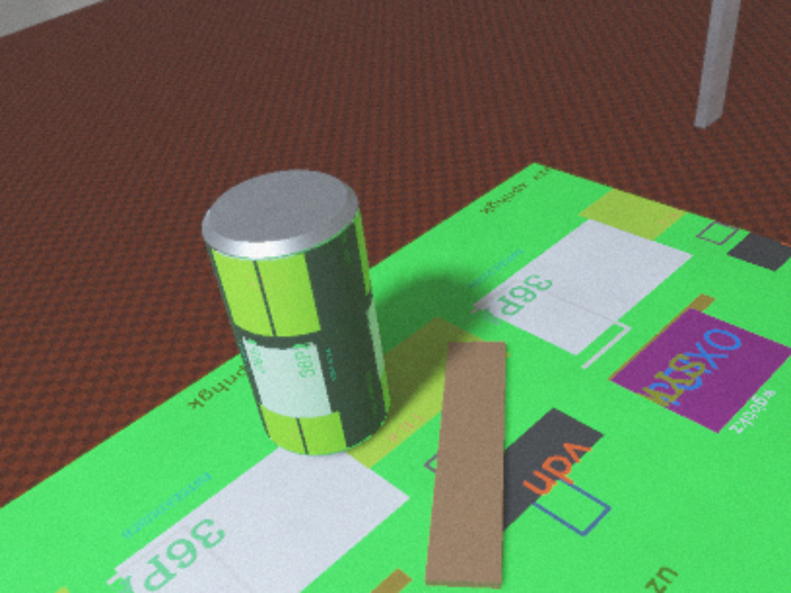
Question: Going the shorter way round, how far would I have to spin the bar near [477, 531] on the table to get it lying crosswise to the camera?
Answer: 84 deg.

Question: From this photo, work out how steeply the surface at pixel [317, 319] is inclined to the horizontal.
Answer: 90 deg.

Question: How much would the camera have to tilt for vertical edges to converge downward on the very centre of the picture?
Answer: 54 deg.

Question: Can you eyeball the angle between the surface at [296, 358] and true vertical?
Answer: 0 deg.

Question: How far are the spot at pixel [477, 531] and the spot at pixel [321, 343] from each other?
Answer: 104 millimetres.

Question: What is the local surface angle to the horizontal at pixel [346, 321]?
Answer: 90 deg.

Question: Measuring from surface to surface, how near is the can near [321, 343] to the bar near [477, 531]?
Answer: 27 millimetres.

